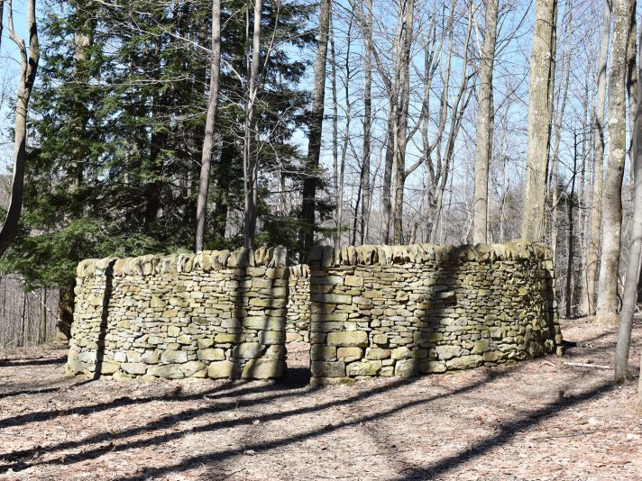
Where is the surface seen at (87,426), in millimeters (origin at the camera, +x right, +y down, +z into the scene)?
(-2580, 2053, 6651)

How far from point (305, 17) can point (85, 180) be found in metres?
7.36

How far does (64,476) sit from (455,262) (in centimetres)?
609

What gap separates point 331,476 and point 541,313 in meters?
6.08

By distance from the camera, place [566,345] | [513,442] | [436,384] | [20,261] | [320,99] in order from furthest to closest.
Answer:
[320,99] → [20,261] → [566,345] → [436,384] → [513,442]

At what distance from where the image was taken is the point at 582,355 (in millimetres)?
10105

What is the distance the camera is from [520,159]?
21469 millimetres

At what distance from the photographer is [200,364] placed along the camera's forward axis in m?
9.04

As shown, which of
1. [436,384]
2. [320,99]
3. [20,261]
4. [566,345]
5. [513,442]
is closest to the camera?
[513,442]

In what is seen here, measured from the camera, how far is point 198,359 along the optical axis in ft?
29.7

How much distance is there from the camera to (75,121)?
1440 cm

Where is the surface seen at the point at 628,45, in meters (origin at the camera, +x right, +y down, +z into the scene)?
(6.49, -4.11, 12.99)

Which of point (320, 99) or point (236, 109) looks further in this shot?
point (320, 99)

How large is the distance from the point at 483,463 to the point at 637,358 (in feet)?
18.4

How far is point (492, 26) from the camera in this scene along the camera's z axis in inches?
521

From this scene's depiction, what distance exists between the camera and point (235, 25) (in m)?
15.4

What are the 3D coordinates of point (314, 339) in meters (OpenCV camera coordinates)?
(-0.10, 1.43, 8.79)

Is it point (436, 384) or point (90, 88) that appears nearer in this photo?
point (436, 384)

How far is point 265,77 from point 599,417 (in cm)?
1153

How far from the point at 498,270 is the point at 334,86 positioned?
12467 millimetres

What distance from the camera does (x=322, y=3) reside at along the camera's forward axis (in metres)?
17.3

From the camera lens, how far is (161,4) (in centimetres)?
1332

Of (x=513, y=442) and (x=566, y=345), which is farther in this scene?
(x=566, y=345)
